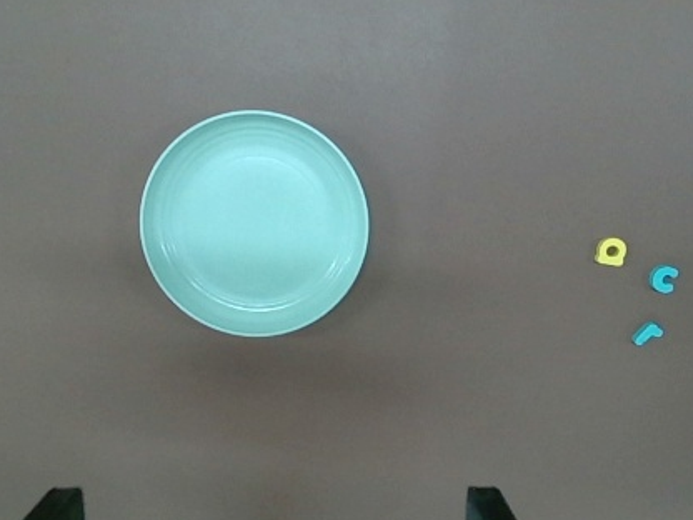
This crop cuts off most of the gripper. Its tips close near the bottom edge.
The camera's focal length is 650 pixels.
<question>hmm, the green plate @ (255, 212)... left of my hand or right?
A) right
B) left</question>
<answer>B</answer>
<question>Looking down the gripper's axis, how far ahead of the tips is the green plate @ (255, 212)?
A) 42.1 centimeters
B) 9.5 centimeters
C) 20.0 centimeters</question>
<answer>A</answer>
